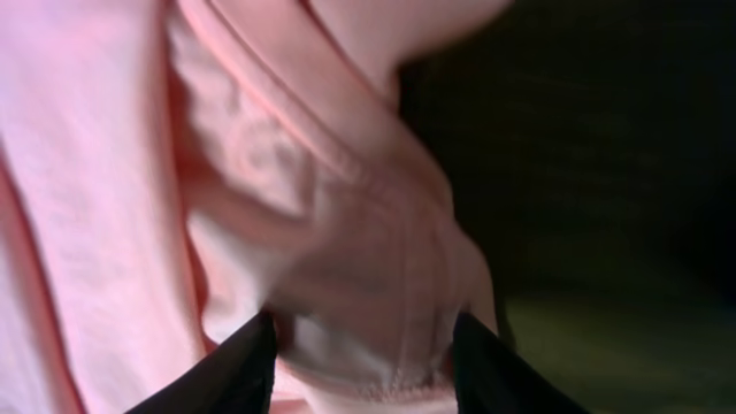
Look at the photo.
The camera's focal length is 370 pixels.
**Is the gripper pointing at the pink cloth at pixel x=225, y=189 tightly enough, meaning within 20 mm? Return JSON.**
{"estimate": false}

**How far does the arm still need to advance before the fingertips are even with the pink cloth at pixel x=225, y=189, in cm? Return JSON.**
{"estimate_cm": 2.8}

